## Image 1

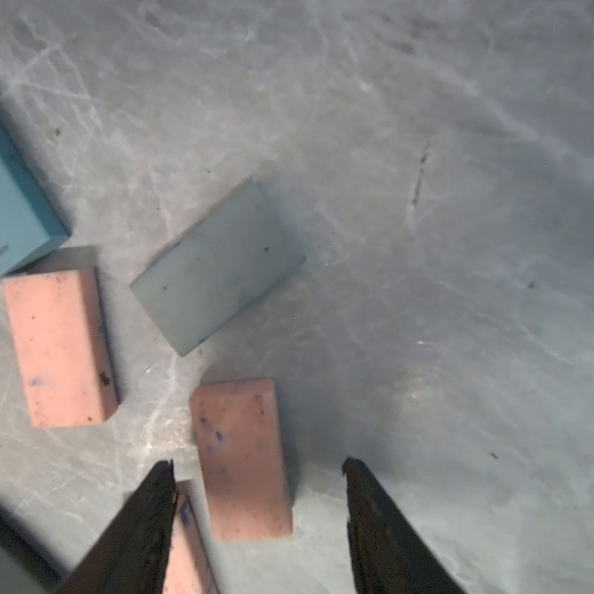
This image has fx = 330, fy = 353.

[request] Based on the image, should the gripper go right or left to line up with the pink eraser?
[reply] Left.
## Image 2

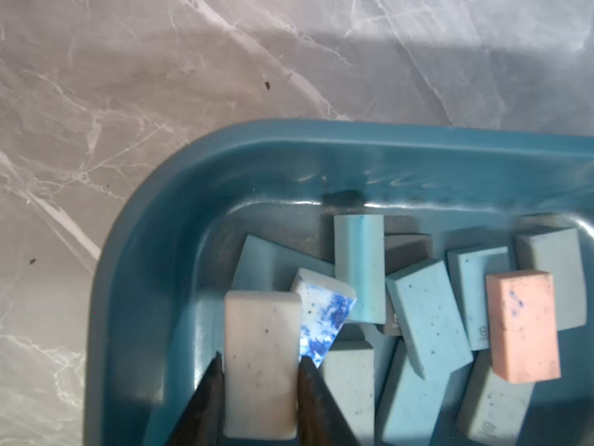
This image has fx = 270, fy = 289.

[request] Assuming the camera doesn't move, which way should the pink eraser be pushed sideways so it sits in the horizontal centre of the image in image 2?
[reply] Left.
